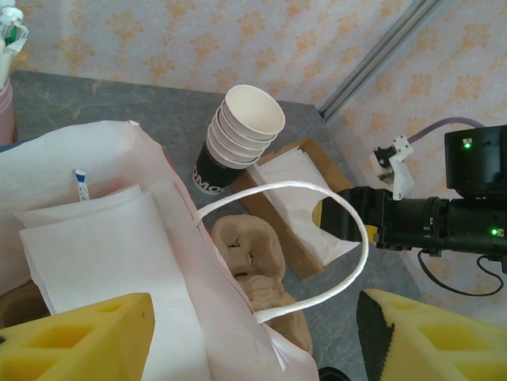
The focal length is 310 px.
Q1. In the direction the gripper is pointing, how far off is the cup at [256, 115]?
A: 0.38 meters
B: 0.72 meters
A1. A

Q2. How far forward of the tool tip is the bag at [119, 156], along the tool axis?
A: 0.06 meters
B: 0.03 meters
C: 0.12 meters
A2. C

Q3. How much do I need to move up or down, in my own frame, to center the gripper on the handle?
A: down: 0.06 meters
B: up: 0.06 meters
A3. A

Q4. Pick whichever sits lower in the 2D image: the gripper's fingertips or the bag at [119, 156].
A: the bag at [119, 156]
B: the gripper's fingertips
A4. B

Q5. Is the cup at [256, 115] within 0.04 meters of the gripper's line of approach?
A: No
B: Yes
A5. B

